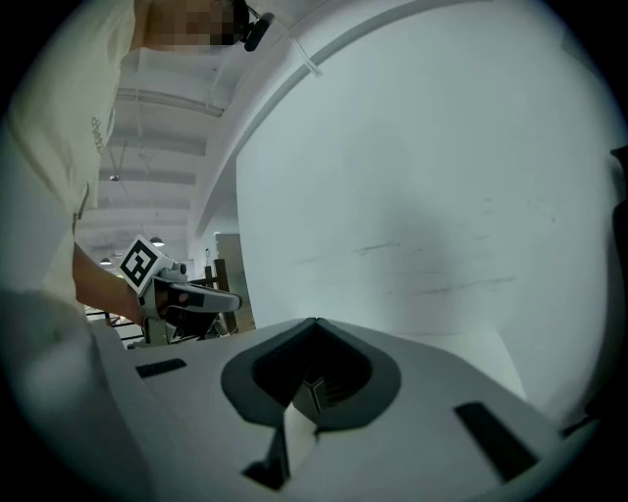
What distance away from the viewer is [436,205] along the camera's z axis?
31.6 cm

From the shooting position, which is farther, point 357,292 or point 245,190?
point 245,190

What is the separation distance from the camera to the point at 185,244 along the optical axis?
192.99 inches

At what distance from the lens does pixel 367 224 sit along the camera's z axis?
0.450 metres

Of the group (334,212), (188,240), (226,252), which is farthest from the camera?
(188,240)

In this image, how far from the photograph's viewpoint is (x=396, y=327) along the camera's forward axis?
396 millimetres

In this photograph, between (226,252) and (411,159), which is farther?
(226,252)

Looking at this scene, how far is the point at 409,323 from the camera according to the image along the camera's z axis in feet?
1.217

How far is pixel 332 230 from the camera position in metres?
0.539

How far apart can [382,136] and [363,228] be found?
12.23 inches

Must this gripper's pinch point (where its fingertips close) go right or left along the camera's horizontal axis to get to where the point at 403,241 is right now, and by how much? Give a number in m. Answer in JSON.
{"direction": "right", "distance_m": 0.256}

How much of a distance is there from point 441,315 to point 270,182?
943mm

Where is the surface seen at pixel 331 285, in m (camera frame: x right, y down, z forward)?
(0.061, 0.140, 0.558)

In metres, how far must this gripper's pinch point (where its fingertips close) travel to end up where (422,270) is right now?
0.385

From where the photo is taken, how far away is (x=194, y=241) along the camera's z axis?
357.9cm

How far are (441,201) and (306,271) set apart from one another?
0.537 meters

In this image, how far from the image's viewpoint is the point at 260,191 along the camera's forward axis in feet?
2.805

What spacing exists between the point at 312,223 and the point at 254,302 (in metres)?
0.781

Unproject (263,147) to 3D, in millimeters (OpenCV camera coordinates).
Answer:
(-337, -665, 828)

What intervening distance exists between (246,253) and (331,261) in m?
0.739

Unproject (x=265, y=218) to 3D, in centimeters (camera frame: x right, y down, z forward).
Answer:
(-28.9, -18.2, 82.8)

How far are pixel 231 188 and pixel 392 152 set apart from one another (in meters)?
1.826

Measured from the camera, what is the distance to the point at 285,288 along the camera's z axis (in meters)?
0.751

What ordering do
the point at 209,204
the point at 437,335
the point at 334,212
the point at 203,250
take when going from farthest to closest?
the point at 203,250 → the point at 209,204 → the point at 334,212 → the point at 437,335

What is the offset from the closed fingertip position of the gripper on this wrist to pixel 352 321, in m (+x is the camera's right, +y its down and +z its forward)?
(0.143, 0.207, 0.393)

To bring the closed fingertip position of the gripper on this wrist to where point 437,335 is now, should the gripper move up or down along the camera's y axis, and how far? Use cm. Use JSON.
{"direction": "down", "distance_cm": 19.0}

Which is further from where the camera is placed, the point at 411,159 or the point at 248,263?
the point at 248,263
